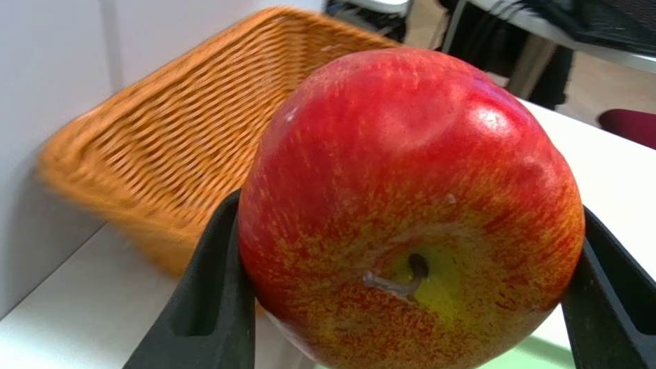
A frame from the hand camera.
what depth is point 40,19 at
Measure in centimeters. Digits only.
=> 21.7
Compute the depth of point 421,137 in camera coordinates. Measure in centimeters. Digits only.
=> 7.6
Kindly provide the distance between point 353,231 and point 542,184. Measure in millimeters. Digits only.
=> 36
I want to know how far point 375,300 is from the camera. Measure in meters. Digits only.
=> 0.092
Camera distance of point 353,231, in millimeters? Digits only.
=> 80
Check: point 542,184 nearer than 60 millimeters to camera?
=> No.
